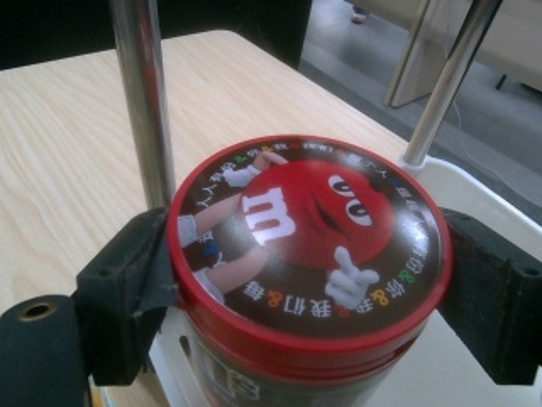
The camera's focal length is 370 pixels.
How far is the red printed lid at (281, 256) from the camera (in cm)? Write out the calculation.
Physical size ≈ 5.8 cm
Endpoints: (173, 256), (449, 256)
Size in pixels = 449 − 173 = 276 px
Depth = focal length × physical size ÷ size in pixels = 370 × 5.8 ÷ 276 = 7.8 cm
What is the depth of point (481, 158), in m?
1.42
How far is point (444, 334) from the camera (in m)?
0.23
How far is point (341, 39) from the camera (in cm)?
198.6
